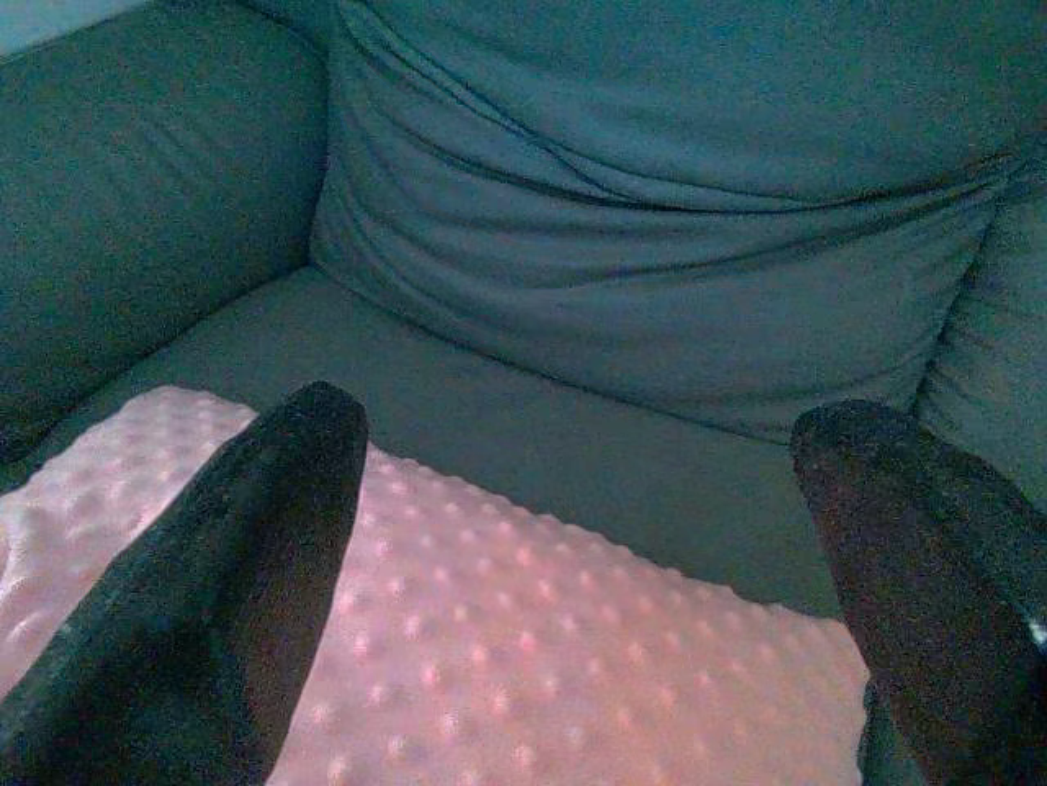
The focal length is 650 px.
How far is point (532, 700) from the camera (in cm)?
23.0
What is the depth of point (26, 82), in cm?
45.6
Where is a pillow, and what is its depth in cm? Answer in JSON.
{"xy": [503, 647], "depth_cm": 24.2}
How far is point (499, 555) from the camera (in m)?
0.275
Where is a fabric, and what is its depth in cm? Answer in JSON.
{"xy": [710, 213], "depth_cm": 44.3}
